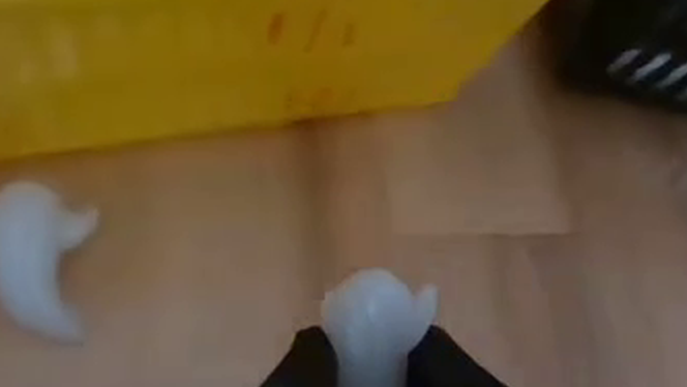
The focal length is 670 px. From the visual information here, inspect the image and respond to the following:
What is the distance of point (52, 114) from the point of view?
124mm

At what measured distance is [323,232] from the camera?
0.474 feet

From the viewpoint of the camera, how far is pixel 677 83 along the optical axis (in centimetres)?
16.7

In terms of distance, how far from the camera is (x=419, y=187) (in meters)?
0.155

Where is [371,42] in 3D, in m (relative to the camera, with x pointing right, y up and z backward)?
(0.005, 0.028, -0.128)

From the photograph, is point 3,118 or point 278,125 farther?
point 278,125

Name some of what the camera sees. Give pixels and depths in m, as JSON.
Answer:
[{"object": "white ghost", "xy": [373, 367], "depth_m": 0.099}]

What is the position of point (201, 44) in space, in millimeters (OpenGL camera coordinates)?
(-24, 25, -114)

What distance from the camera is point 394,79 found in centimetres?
14.6

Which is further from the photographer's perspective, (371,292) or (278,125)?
(278,125)

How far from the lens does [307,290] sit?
137 mm

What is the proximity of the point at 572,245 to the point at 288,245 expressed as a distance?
0.212 ft

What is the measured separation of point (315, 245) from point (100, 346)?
0.158 feet

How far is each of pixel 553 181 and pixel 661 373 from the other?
48 millimetres

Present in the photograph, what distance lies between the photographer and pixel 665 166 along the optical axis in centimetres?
17.2

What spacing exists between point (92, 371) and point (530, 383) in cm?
8.7

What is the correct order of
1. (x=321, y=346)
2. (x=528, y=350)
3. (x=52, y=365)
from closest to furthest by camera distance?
1. (x=321, y=346)
2. (x=52, y=365)
3. (x=528, y=350)

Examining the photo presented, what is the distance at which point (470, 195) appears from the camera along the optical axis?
6.16 inches
